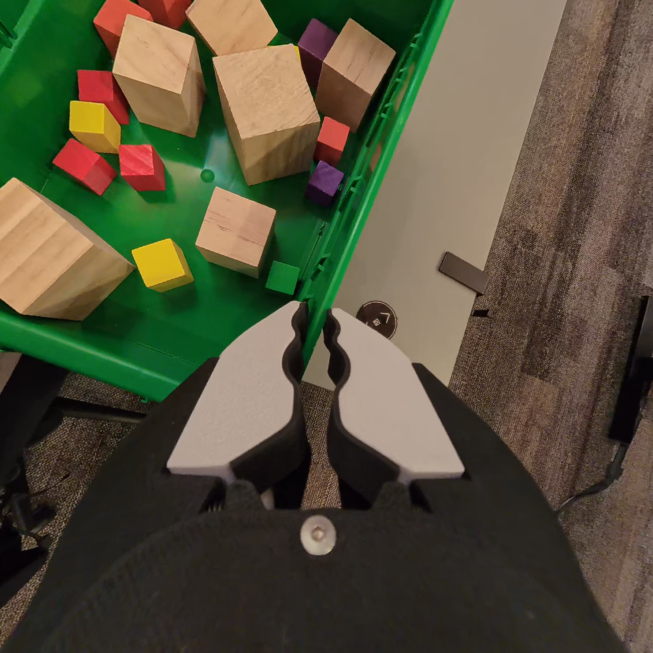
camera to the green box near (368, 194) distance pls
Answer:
about 5.2 inches
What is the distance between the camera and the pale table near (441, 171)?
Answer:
about 10.2 inches
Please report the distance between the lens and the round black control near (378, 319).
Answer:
about 9.4 inches
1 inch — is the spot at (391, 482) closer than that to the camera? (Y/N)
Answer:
N
